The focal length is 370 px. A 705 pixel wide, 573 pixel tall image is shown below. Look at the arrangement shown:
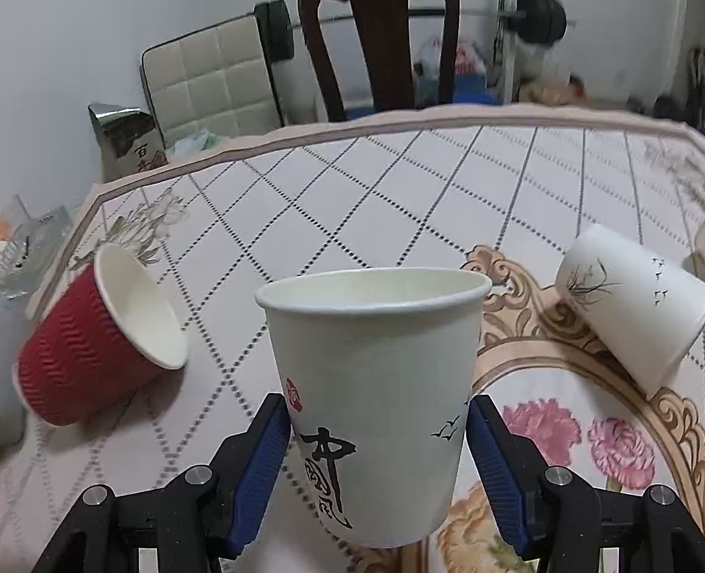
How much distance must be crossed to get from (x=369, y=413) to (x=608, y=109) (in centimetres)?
293.7

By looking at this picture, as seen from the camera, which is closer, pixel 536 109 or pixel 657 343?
pixel 657 343

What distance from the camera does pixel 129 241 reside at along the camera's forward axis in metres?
0.32

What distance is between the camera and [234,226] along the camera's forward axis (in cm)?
30.4

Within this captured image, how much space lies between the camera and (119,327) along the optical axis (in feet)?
0.53

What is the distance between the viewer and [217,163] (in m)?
0.39

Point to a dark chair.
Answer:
(380, 28)

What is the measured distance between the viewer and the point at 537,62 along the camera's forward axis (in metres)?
1.50

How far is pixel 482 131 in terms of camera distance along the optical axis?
36.1cm

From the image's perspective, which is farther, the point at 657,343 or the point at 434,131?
the point at 434,131

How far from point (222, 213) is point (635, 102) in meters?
3.02

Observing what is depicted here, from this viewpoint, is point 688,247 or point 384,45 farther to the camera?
point 384,45

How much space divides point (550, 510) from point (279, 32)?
1810 mm

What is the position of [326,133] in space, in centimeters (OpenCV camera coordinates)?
(-3.1, -17.1, 39.3)

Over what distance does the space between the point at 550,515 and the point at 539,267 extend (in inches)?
8.00

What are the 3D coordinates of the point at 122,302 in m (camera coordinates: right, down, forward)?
(-0.142, 0.008, 0.199)

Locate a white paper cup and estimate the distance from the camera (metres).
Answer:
[374, 379], 0.083 metres

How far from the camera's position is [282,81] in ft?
5.99

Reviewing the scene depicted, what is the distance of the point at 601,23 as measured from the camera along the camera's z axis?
152.7 centimetres
